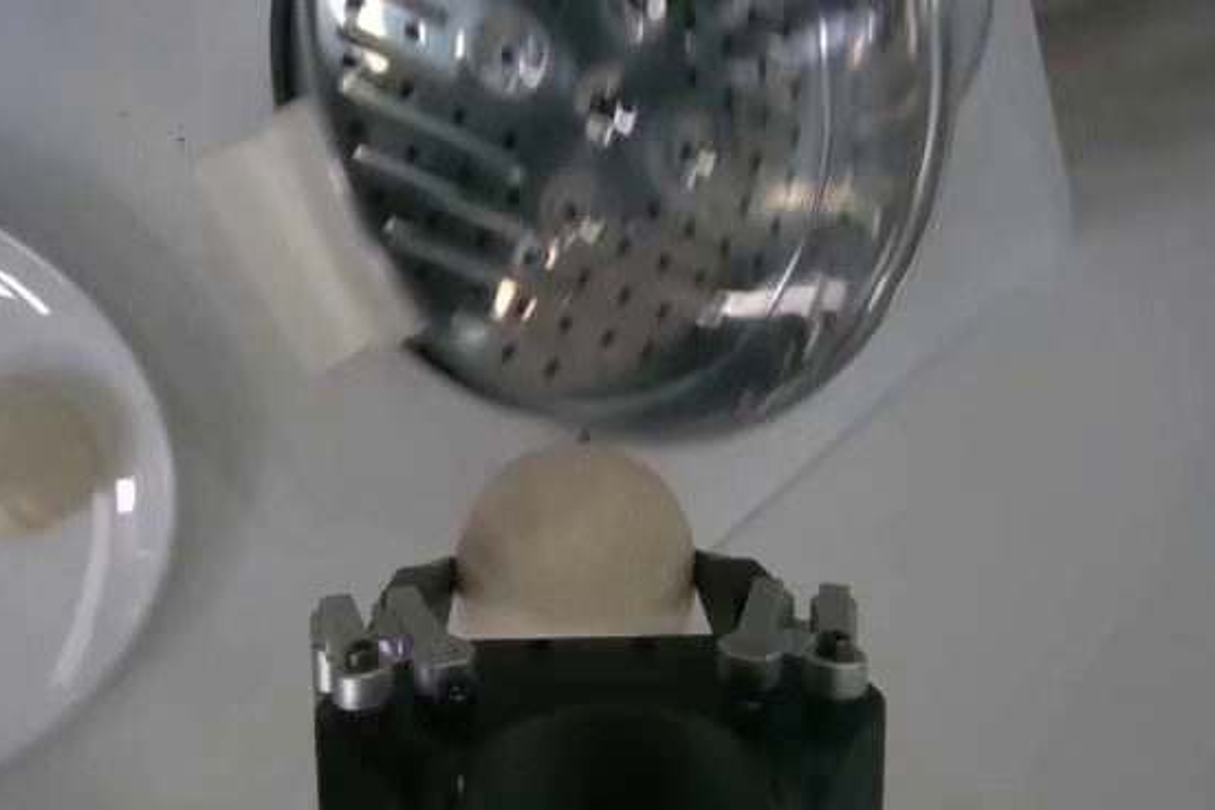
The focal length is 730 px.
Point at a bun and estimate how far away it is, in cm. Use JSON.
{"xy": [575, 533], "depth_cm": 23.1}
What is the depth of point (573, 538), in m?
0.231
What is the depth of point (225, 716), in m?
0.435
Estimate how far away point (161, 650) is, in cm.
41.1
